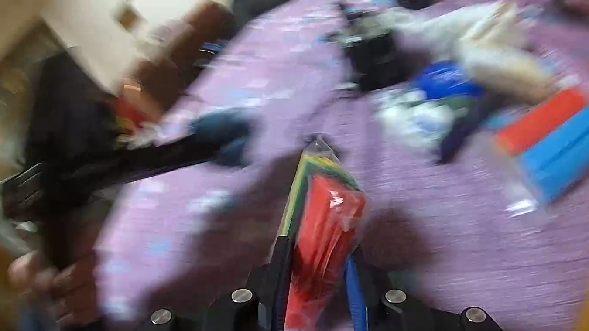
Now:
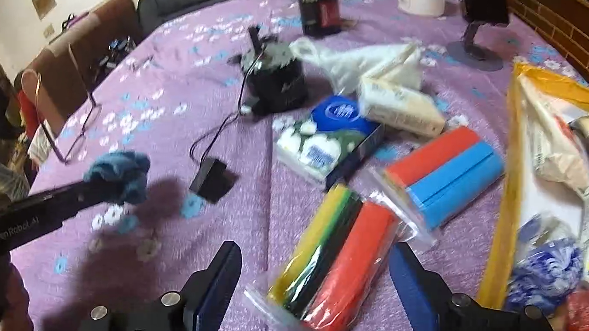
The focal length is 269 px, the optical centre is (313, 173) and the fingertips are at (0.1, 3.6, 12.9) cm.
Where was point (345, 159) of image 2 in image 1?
[457, 125]
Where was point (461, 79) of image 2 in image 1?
[563, 37]
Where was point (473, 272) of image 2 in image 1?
out of view
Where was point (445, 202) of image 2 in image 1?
[561, 171]
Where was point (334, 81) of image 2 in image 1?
[433, 47]
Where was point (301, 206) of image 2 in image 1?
[415, 179]
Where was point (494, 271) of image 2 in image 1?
out of view
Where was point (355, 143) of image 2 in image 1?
[464, 109]
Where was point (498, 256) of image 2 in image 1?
out of view
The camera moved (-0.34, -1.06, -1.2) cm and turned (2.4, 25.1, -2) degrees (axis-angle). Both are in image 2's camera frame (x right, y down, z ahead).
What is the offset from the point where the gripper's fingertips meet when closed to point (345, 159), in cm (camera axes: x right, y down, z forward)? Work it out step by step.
In image 1: (457, 125)
Lens distortion: too large to triangulate
Depth by eye ≈ 18.1 cm
Right of the camera = (x - centre x) × depth / focal length = (345 - 313) × 18.1 / 269 = 2.2 cm
Down from the camera = (y - centre y) × depth / focal length = (159 - 173) × 18.1 / 269 = -0.9 cm
From the fingertips = (right, down, depth) - fingertips = (2.2, -0.9, 18.1) - (0.1, 3.6, 12.9) = (2.1, -4.5, 5.2) cm
Is that point where the fingertips would close? no
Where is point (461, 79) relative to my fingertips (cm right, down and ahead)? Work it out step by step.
In image 1: (563, 37)
Lens distortion: too large to triangulate
Depth by eye ≈ 25.0 cm
Right of the camera ≈ 16.3 cm
Down from the camera ≈ -10.4 cm
From the fingertips = (right, down, depth) - fingertips = (16.3, -10.4, 25.0) - (0.1, 3.6, 12.9) = (16.2, -14.0, 12.1) cm
Is that point where the fingertips would close? no
